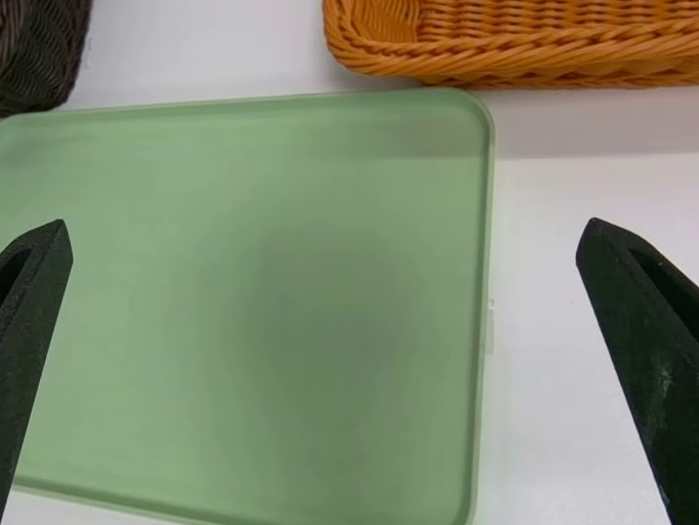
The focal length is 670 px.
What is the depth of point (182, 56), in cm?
49.4
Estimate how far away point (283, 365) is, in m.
0.392
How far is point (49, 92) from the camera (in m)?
0.499
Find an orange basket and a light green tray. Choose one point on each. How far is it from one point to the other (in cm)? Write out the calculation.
Orange basket: at (403, 15), depth ≈ 41.6 cm
Light green tray: at (256, 410), depth ≈ 38.9 cm
Gap across the image ≈ 25.8 cm
Depth gap = 41.6 − 38.9 = 2.7 cm
Distance = √(gap across the image² + depth gap²) = √(25.8² + 2.7²) = 25.9 cm
